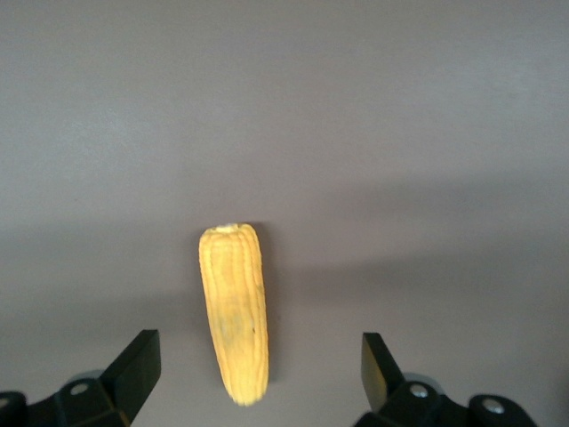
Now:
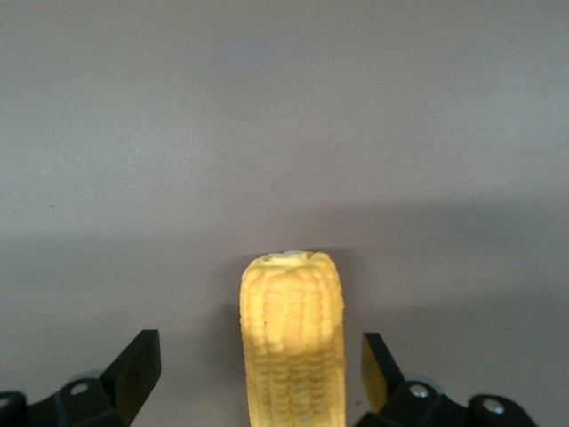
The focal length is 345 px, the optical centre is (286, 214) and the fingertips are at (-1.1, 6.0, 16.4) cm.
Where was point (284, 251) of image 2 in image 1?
[225, 223]
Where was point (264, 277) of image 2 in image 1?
[210, 240]
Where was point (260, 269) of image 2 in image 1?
[208, 234]
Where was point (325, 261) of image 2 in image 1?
[248, 229]
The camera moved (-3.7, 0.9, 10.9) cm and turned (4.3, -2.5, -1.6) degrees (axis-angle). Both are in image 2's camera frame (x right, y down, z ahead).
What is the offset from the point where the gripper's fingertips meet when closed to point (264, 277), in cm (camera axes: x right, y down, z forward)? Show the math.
Same point in image 1: (210, 240)
Lens distortion: small
Without the rotation = (210, 240) rotated by (-4.3, 2.5, 1.6) degrees = (224, 264)
Disparity in x = 224 − 264 = -40 px
Pixels from centre = 224 − 286 = -62 px
Depth = (focal length × move right − pixels from centre × move ahead) / disparity = (345 × (-3.7) − (-62) × 10.9) / (-40) = (-1276.5 − (-675.8)) / (-40) = -600.7 / (-40) = 15.0 cm
Right of the camera = (x − centre x) × depth / focal length = (264 − 286) × 15.0 / 345 = -1.0 cm
Down from the camera = (y − centre y) × depth / focal length = (277 − 214) × 15.0 / 345 = 2.7 cm
Offset = (right, down, depth) − fingertips = (-1.0, 2.7, 15.0) − (-1.1, 6.0, 16.4) = (0.1, -3.3, -1.4) cm
Would closing now pinch that exact spot? no
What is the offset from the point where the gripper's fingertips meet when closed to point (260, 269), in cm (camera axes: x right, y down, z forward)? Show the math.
Same point in image 1: (208, 234)
Lens distortion: small
Without the rotation = (208, 234) rotated by (-4.3, 2.5, 1.6) degrees = (222, 258)
Disparity in x = 222 − 260 = -38 px
Pixels from centre = 222 − 286 = -64 px
Depth = (focal length × move right − pixels from centre × move ahead) / disparity = (345 × (-3.7) − (-64) × 10.9) / (-38) = (-1276.5 − (-697.6)) / (-38) = -578.9 / (-38) = 15.2 cm
Right of the camera = (x − centre x) × depth / focal length = (260 − 286) × 15.2 / 345 = -1.1 cm
Down from the camera = (y − centre y) × depth / focal length = (269 − 214) × 15.2 / 345 = 2.4 cm
Offset = (right, down, depth) − fingertips = (-1.1, 2.4, 15.2) − (-1.1, 6.0, 16.4) = (0.0, -3.6, -1.2) cm
Would closing now pinch that exact spot? no
